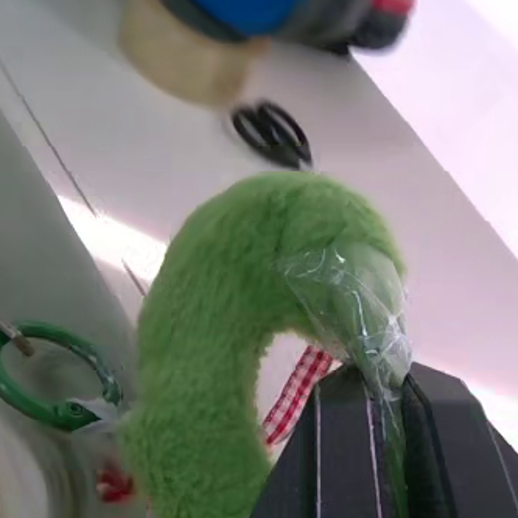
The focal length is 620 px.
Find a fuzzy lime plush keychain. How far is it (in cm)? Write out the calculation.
Pixel: (221, 297)
Opposite edges: (157, 510), (336, 183)
Span in the image = √((336 − 157)² + (510 − 183)²) = 373 px
Actual span ≈ 6.3 cm
Distance from the camera = focal length × actual span ÷ span in the image = 620 × 6.3 ÷ 373 = 10.5 cm
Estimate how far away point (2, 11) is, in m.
0.40
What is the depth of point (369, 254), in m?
0.10
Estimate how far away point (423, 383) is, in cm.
8.6
